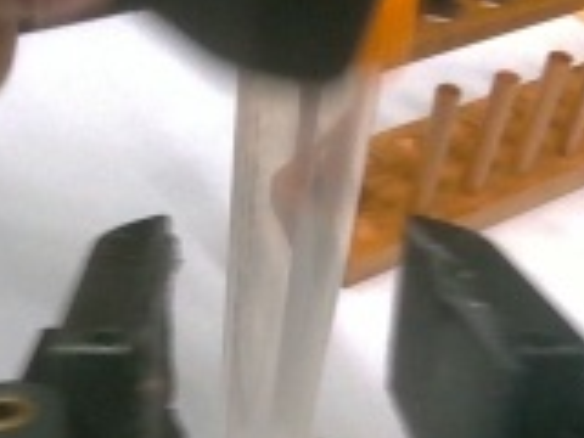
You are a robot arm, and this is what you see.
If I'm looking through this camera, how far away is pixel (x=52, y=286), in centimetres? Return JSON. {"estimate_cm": 31.3}
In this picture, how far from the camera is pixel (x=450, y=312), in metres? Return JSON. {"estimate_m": 0.092}
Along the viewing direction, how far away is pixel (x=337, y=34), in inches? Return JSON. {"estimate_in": 2.9}
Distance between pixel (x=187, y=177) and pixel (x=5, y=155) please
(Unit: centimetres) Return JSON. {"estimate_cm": 9.2}
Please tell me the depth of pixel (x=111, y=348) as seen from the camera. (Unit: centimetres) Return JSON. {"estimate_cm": 7.7}
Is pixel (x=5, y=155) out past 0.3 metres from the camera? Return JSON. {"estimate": true}
